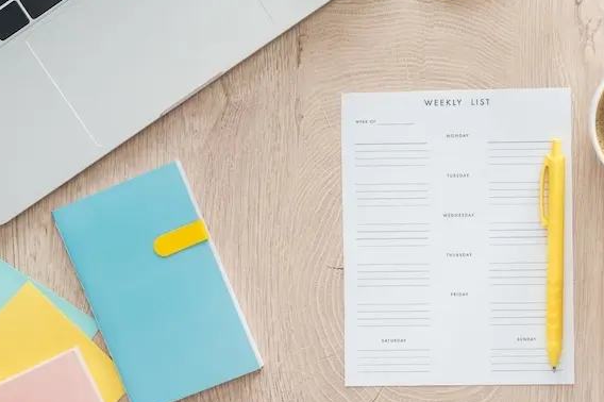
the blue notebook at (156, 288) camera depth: 69.3 centimeters
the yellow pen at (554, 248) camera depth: 68.4 centimeters
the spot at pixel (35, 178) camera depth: 68.3 centimeters
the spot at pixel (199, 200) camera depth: 69.8 centimeters
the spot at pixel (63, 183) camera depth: 68.7 centimeters
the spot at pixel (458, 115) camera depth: 69.4 centimeters
